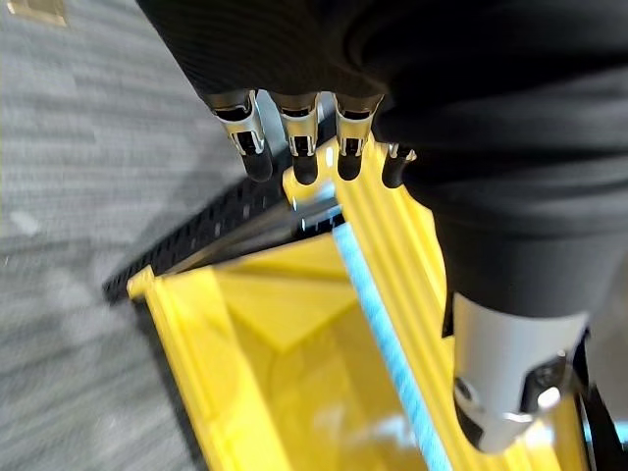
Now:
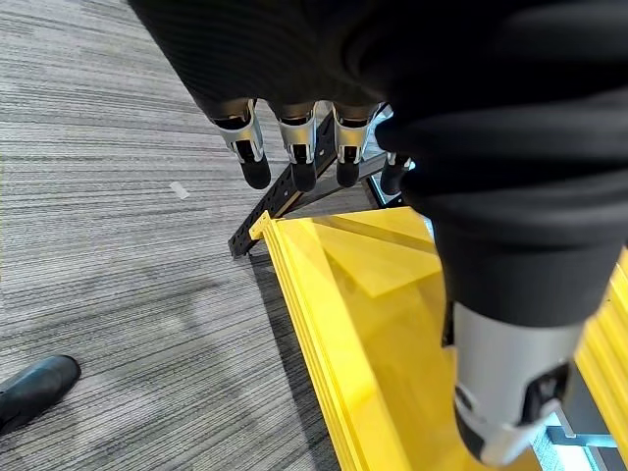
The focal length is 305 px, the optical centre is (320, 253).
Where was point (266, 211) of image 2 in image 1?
[149, 266]
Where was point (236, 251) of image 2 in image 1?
[114, 299]
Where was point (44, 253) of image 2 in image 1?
out of view
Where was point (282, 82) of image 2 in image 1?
on the gripper
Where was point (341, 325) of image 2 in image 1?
[244, 394]
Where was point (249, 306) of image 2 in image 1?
[132, 364]
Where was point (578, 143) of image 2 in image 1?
on the gripper
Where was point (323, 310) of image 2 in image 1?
[222, 382]
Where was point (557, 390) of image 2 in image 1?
on the gripper
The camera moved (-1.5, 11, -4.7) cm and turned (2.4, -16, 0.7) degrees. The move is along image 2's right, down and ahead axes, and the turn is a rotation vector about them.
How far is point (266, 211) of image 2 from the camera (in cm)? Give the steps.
Match in image 1: (149, 266)
Lens distortion: small
Corrected for the turn = (149, 266) rotated by (-2.4, 16, -0.7) degrees = (248, 278)
Disparity in y = 278 - 211 = 67 px
Pixels from centre = 278 - 253 = 25 px
Depth = (focal length * move down - pixels from centre * move ahead) / disparity = (305 * 11 - 25 * (-4.7)) / 67 = (3355 - (-117.5)) / 67 = 3472.5 / 67 = 51.8 cm
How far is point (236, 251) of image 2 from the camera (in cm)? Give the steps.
Match in image 1: (114, 299)
Lens distortion: small
Corrected for the turn = (114, 299) rotated by (-2.4, 16, -0.7) degrees = (220, 307)
Disparity in y = 307 - 251 = 56 px
Pixels from centre = 307 - 253 = 54 px
Depth = (focal length * move down - pixels from centre * move ahead) / disparity = (305 * 11 - 54 * (-4.7)) / 56 = (3355 - (-253.8)) / 56 = 3608.8 / 56 = 64.4 cm
